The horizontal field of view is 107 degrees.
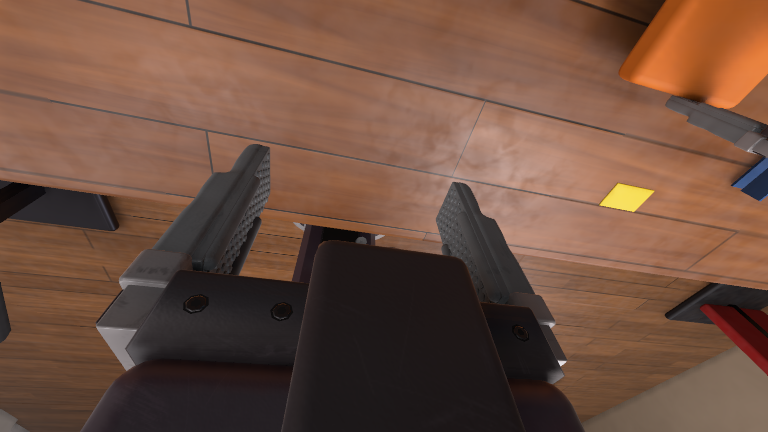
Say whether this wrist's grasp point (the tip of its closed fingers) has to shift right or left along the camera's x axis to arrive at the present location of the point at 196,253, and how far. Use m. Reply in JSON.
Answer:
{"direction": "left", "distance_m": 0.042}

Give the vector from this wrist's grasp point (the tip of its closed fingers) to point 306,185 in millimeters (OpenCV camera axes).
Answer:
(-89, -24, 217)

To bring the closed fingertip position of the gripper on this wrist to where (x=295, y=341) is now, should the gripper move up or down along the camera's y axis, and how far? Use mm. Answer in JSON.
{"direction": "down", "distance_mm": 42}

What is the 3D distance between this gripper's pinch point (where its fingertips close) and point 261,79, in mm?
214

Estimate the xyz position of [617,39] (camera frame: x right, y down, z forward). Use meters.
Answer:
(0.231, -0.175, 0.284)

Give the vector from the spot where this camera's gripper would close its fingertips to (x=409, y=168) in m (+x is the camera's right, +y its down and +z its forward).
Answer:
(0.045, -0.044, 0.208)

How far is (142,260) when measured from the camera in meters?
0.076

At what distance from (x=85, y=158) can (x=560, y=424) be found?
0.487 m

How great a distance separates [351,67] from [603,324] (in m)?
2.666

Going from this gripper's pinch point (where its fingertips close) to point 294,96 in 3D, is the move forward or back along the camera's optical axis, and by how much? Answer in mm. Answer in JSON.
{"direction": "forward", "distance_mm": 147}

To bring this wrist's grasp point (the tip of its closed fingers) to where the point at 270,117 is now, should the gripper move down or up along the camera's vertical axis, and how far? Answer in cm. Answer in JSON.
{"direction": "up", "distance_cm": 9.2}

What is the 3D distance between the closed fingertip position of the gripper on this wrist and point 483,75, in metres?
0.225

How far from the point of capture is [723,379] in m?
2.520

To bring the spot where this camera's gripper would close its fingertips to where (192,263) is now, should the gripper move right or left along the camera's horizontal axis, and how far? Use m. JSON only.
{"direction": "left", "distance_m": 0.042}

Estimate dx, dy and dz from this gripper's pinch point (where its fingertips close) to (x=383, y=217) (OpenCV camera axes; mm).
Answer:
(11, 18, 257)

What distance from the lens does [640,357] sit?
2.538 meters

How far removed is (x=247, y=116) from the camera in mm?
315

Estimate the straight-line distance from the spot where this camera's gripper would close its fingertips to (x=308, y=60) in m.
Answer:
0.196

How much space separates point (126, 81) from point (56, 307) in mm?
2302

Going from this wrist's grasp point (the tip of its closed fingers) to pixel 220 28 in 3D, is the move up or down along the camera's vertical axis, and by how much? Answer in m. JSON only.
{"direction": "up", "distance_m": 0.156}
